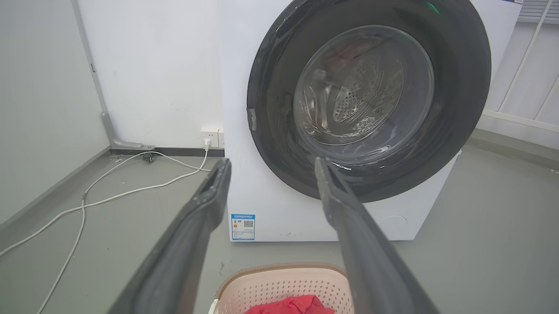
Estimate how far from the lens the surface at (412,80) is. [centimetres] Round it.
47 cm
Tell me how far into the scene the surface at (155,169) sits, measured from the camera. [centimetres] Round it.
111 cm
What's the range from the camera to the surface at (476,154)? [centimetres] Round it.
138 cm
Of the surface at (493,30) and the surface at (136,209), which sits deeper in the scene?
the surface at (136,209)
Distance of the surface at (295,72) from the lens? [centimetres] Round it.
43 cm
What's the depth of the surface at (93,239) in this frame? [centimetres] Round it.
71 cm
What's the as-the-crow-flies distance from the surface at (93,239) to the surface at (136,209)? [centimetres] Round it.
17 cm
